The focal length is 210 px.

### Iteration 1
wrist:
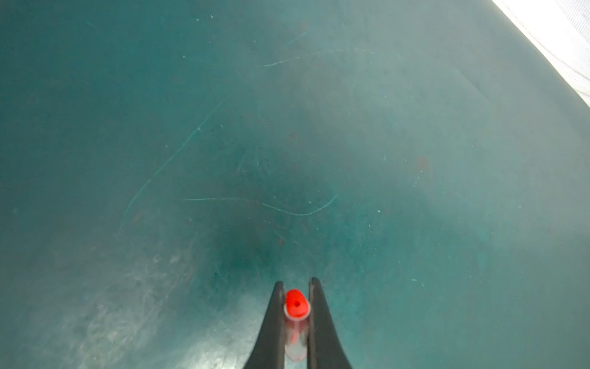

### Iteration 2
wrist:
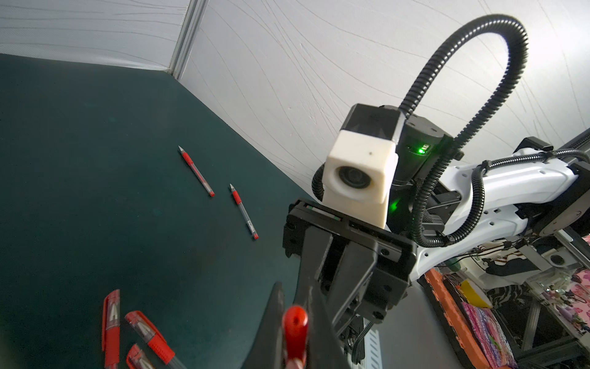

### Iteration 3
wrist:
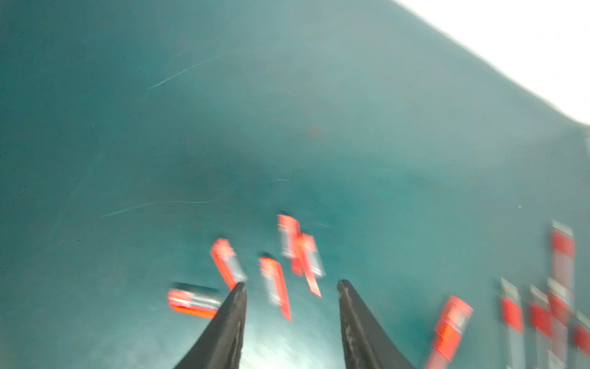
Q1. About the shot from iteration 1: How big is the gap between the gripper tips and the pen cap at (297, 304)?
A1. The pen cap at (297, 304) is located 1.9 cm from the end effector's fingertips.

